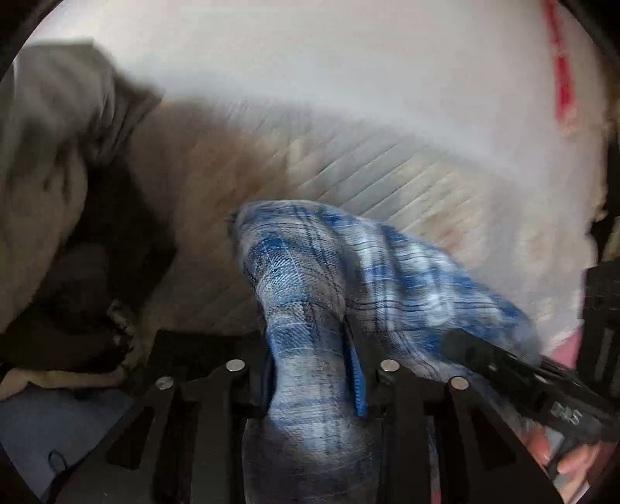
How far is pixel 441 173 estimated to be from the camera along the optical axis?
30.1cm

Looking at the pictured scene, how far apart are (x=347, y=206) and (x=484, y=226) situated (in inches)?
10.07

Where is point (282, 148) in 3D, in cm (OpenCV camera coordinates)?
(-3.1, -13.3, 26.8)

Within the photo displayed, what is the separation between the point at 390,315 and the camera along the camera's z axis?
14.6 centimetres

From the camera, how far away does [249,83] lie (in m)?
0.260

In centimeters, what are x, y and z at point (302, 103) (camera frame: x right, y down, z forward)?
(-0.8, -20.0, 26.3)

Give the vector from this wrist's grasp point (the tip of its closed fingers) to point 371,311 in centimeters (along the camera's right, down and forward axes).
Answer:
(3.9, -0.2, 1.2)

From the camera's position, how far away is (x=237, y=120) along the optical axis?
0.834 feet

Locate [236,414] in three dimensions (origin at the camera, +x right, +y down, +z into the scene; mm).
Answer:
(-23, 50, 62)

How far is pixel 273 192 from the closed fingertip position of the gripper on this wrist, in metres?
0.187

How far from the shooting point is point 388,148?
0.286 m

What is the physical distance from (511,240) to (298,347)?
47.3 cm

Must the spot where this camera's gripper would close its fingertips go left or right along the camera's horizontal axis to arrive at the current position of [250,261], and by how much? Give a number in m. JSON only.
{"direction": "left", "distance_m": 0.030}

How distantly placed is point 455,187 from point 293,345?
0.350 meters

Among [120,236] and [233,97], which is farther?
[233,97]

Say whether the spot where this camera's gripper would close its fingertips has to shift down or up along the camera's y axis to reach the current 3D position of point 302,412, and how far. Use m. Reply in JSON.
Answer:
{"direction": "down", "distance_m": 0.019}

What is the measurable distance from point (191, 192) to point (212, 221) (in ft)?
0.153

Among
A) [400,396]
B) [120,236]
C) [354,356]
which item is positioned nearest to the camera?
[400,396]

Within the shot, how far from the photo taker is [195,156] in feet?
0.831

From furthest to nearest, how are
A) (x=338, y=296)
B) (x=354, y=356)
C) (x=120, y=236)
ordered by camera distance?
(x=120, y=236) → (x=338, y=296) → (x=354, y=356)

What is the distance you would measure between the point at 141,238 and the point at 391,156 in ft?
1.081

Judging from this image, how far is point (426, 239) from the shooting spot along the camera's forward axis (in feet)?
1.025

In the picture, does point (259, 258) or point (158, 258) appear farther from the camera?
point (158, 258)

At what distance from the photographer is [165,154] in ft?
0.806

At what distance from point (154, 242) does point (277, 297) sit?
215mm

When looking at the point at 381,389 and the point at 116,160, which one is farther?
the point at 116,160

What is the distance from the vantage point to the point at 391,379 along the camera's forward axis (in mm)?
69
